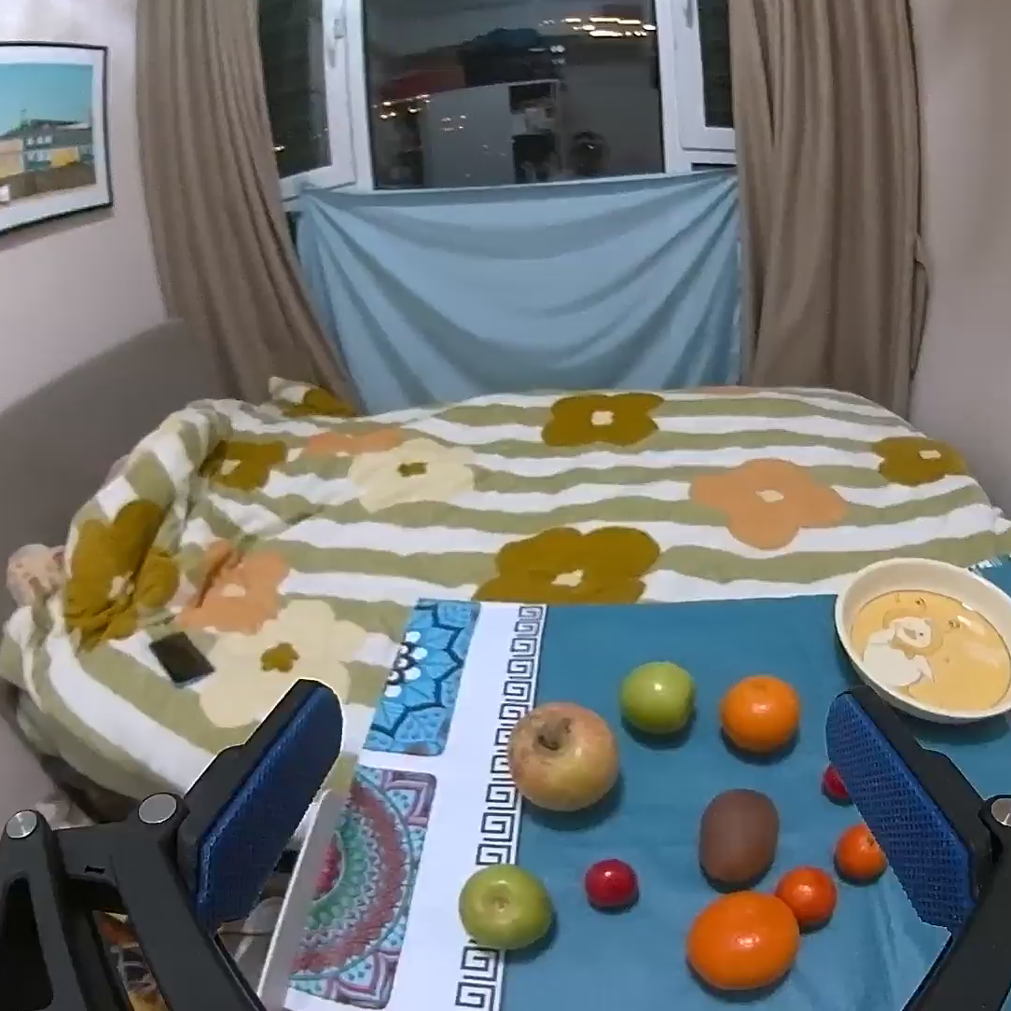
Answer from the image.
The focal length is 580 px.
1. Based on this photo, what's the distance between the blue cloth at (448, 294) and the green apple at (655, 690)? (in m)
Roughly 1.493 m.
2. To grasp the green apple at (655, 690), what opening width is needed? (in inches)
It measures about 2.1 in.
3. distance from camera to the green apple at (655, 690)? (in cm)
Close to 38.3 cm.
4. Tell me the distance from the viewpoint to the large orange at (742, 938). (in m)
Somewhere near 0.225 m.
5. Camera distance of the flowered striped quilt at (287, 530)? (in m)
1.021 m.
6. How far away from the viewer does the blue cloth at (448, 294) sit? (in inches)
I'd estimate 61.6 in.
